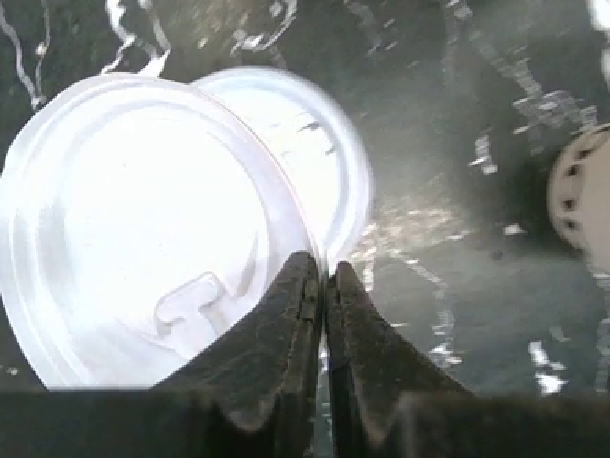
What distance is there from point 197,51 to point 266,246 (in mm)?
133

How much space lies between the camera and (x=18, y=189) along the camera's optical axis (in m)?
0.17

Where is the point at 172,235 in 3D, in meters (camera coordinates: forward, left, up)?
(0.164, 0.031, -0.001)

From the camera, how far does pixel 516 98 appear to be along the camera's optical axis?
0.924 feet

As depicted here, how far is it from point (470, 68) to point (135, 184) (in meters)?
0.17

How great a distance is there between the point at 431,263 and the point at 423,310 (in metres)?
0.02

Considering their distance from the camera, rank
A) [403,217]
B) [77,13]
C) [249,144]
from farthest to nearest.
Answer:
1. [403,217]
2. [77,13]
3. [249,144]

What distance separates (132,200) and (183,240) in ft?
0.05

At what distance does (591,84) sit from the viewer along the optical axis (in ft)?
0.93

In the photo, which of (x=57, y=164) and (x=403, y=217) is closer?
(x=57, y=164)

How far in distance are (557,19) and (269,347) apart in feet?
0.78

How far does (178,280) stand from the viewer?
16.6cm

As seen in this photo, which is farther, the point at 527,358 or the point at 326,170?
the point at 527,358

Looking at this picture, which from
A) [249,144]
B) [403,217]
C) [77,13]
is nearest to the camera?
[249,144]

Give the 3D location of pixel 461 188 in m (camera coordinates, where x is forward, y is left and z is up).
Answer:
(0.286, -0.067, 0.018)

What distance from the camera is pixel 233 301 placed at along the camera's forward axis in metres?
0.17

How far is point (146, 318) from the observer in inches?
6.67

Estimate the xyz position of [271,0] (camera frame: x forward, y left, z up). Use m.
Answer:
(0.265, 0.013, 0.090)

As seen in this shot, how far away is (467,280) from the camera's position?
0.29 m

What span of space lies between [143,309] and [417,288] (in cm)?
15.2

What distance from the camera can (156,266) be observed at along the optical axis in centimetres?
16.6

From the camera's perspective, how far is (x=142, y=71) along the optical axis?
266mm

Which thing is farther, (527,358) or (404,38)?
(527,358)
